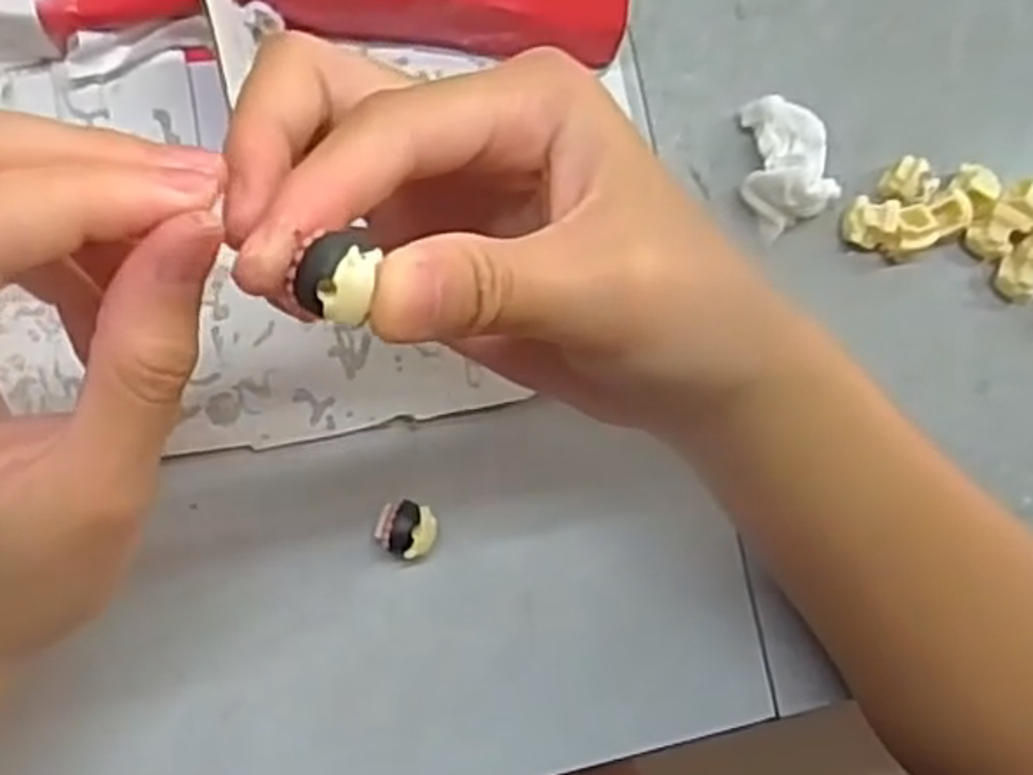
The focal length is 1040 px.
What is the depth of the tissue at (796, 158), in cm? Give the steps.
Endpoints: (774, 94), (774, 238)
True size ~ 4.4 cm
Size in the image = 238 - 94 = 144 px
Distance from the camera = focal length * true size / size in the image = 1040 * 4.4 / 144 = 31.8 cm
